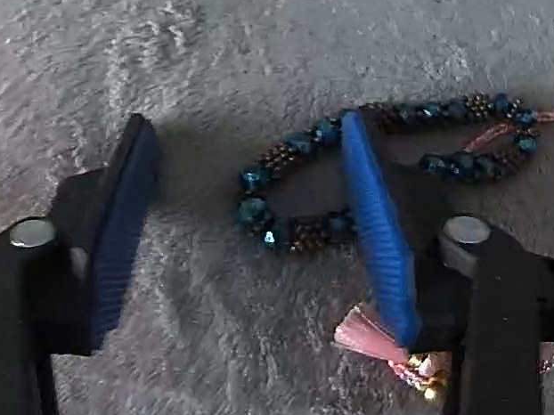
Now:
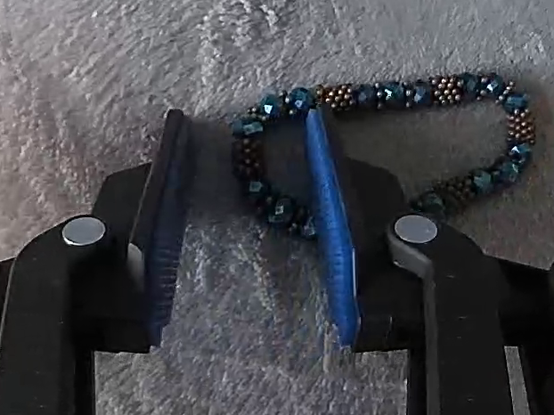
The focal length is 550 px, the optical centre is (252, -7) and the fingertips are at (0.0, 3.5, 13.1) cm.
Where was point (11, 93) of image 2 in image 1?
out of view
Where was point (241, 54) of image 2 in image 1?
[148, 76]
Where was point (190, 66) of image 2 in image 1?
[98, 89]
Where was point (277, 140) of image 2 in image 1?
[182, 158]
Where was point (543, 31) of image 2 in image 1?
[468, 44]
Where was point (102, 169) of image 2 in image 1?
[12, 189]
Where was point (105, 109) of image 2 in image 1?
[15, 133]
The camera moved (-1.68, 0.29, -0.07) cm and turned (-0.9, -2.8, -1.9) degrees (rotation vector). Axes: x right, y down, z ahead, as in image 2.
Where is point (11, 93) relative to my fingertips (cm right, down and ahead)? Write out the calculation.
Same point in image 1: out of view, so can't triangulate
Estimated depth ~ 12.0 cm
Right of the camera ~ -5.7 cm
Down from the camera ~ 2.4 cm
Offset = (right, down, depth) - fingertips = (-5.7, 2.4, 12.0) - (0.0, 3.5, 13.1) = (-5.7, -1.1, -1.1) cm
Between the fingers? no
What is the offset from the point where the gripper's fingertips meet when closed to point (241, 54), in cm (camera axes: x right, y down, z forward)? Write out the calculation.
Same point in image 1: (148, 76)
Lens distortion: small
Without the rotation = (148, 76) rotated by (0.9, 2.8, 1.9) degrees = (173, 64)
Parallax in x = 173 - 241 = -68 px
Pixels from centre = 173 - 252 = -79 px
Depth = (focal length * move right - pixels from centre * move ahead) / parallax = (550 * (-1.68) - (-79) * (-0.07)) / (-68) = (-924 - 5.53) / (-68) = -929.53 / (-68) = 13.7 cm
Right of the camera = (x - centre x) * depth / focal length = (241 - 252) * 13.7 / 550 = -0.3 cm
Down from the camera = (y - centre y) * depth / focal length = (54 - (-7)) * 13.7 / 550 = 1.5 cm
Offset = (right, down, depth) - fingertips = (-0.3, 1.5, 13.7) - (0.0, 3.5, 13.1) = (-0.3, -2.0, 0.6) cm
Between the fingers? maybe
